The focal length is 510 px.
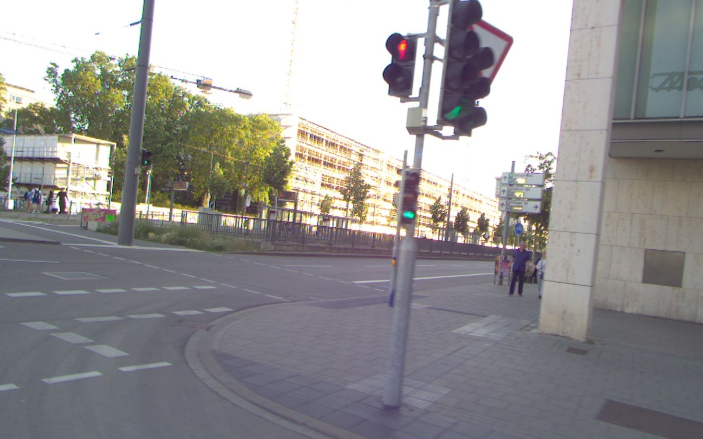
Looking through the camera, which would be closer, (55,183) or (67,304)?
(67,304)

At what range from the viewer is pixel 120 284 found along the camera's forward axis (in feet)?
32.7

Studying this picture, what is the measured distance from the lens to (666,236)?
13.5 meters

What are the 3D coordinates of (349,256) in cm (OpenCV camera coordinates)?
(-9, 200, 2828)

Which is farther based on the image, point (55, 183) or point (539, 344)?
point (55, 183)

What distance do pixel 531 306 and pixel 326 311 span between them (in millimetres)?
6505

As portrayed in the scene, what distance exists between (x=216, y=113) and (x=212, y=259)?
66.1m

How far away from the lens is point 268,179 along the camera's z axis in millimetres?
34415

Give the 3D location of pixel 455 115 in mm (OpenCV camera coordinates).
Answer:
(920, -876, 4526)

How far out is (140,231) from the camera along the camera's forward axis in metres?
23.4

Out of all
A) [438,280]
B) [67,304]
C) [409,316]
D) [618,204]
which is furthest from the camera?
[438,280]

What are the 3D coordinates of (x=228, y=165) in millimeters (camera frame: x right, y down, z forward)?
(-17412, -7327, 74249)

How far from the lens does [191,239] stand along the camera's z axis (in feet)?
72.3

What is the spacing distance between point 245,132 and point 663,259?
6812cm

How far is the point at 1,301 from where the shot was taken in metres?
7.40

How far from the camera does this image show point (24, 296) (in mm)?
7881

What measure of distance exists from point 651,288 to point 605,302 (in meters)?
1.21

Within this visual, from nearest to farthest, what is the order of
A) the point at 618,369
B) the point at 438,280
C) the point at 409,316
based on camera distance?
1. the point at 409,316
2. the point at 618,369
3. the point at 438,280

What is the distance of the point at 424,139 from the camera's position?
4733 millimetres

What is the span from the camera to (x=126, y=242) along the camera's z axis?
1763 centimetres

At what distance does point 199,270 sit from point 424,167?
34.2 feet

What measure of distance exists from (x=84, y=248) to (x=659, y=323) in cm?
1602

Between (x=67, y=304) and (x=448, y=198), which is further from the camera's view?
(x=448, y=198)
